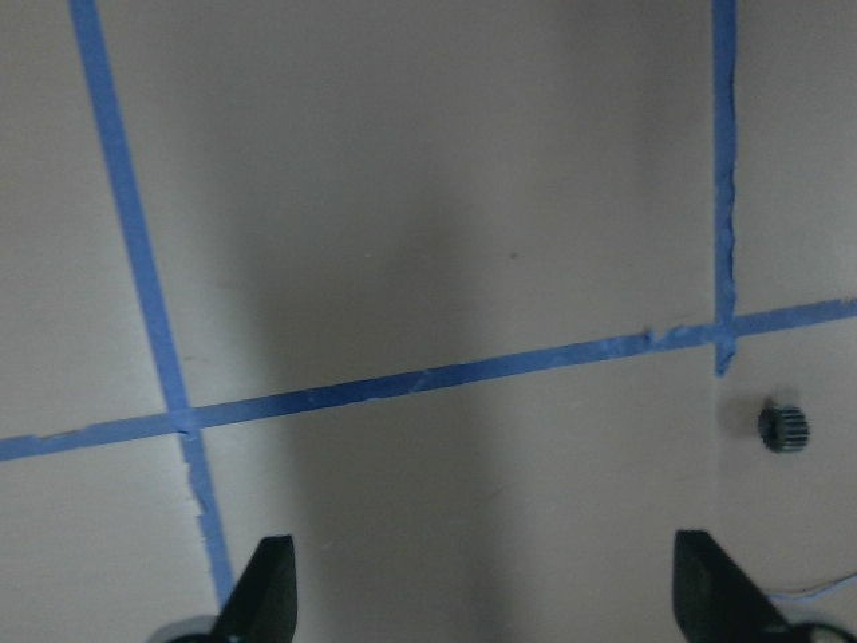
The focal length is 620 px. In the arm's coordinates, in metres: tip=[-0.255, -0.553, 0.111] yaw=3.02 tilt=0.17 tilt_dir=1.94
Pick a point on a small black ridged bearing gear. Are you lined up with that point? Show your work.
Small black ridged bearing gear: pixel (784, 427)
Where the gripper would land: (440, 390)
Error right in the image ≈ 0.158 m
Error up in the image ≈ -0.022 m
Image right, in the arm's axes = (cos(yaw), sin(yaw)) = (cos(3.02), sin(3.02)) = (-0.993, 0.121)
Image up, in the arm's axes = (-sin(yaw), cos(yaw)) = (-0.121, -0.993)
Move = error right * image right + error up * image up = 0.158 * (-0.993, 0.121) + (-0.022) * (-0.121, -0.993) = (-0.154, 0.041) m
New position = tip + move = (-0.255, -0.553) + (-0.154, 0.041) = (-0.409, -0.512) m
Distance to move = sqrt((-0.154)^2 + 0.041^2) = 0.159 m
Lined up (within 0.02 m)? 0.159 >= 0.02, so no
